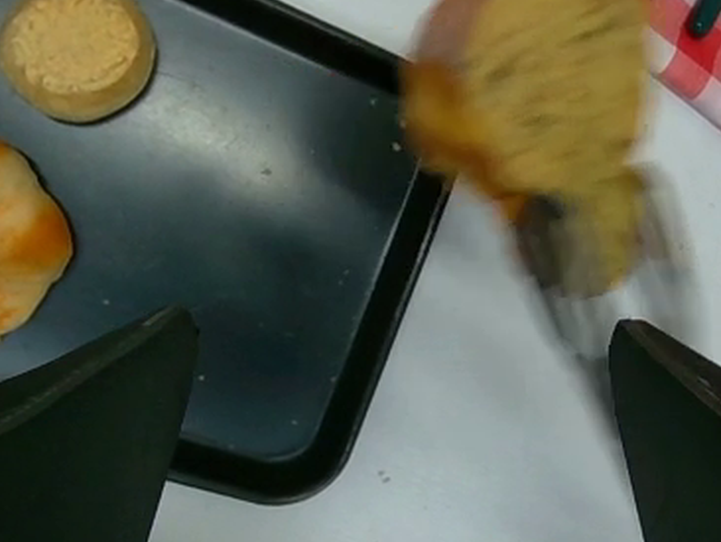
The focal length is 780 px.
[request] Is the point at (481, 101) more remote from the camera than the point at (712, 249)?
[reply] No.
[request] Is the point at (300, 4) more remote from the camera than the point at (119, 375)?
[reply] Yes.
[request] what is distance of the point at (491, 509) to the camera
Give it in cm.
[reply] 46.0 cm.
[request] What depth does the camera see the point at (517, 505) at (cm)?
[reply] 46.3 cm.
